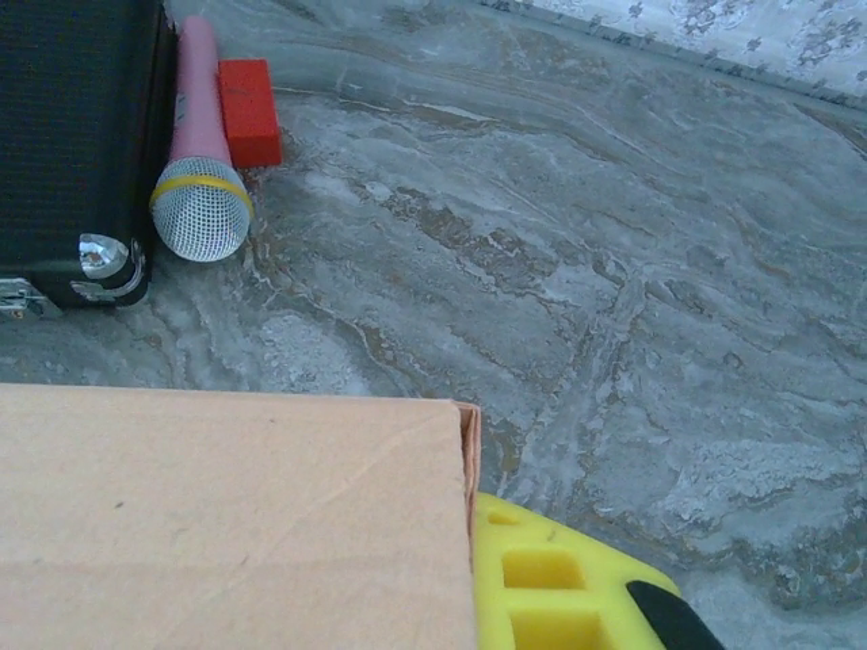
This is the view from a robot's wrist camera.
Width-wise, the red block comes in at 1.2 inches.
At full length, the red block measures close to 2.6 inches.
Comparing how far the red block and the pink microphone at <199, 199> are from the camera, the nearer is the pink microphone.
